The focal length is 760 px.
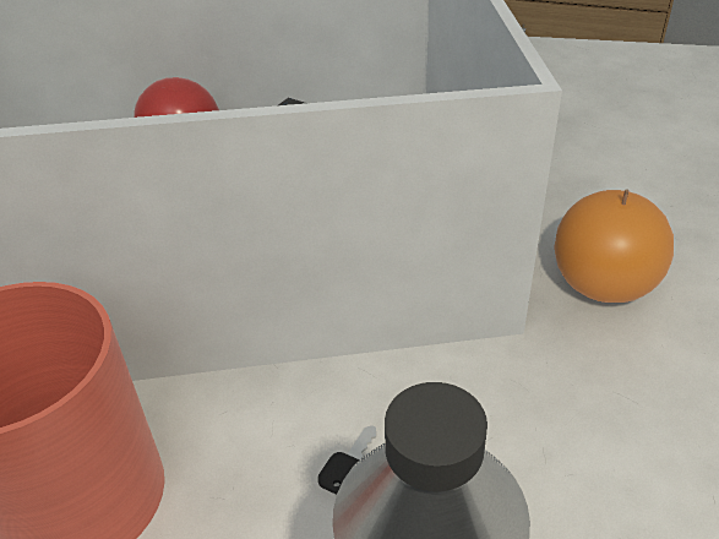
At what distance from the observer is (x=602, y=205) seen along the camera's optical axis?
46.2cm

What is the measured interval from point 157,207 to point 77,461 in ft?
0.409

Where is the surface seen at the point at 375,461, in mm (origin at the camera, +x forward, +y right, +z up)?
(245, 5, -62)

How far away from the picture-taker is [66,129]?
34.8cm

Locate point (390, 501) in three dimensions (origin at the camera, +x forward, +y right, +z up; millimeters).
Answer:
(230, 9, -70)

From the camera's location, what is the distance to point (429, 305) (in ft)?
1.469

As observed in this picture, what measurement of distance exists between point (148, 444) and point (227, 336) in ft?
0.276

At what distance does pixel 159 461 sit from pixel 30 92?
0.382 m

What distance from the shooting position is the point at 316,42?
64.1 cm

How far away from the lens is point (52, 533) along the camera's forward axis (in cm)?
34.5

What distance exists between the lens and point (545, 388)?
0.442m

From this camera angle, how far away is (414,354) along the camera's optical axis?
466 millimetres

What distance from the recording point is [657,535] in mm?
370

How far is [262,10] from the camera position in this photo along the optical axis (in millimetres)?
618

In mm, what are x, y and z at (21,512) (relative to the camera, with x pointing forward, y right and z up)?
(331, -144, -104)
